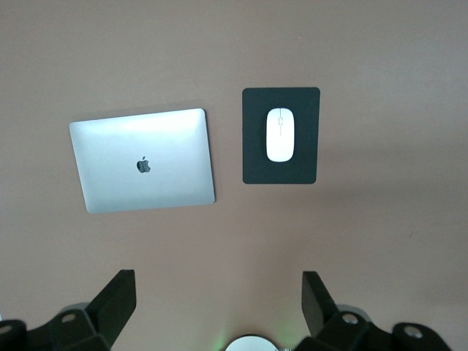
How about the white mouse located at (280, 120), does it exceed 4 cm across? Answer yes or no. Yes.
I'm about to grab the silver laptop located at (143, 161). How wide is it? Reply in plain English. About 21.2 cm, judging by the image.
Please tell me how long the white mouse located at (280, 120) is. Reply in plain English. Around 11.3 cm, longest side.
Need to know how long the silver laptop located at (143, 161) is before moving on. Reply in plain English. Around 30.5 cm, longest side.
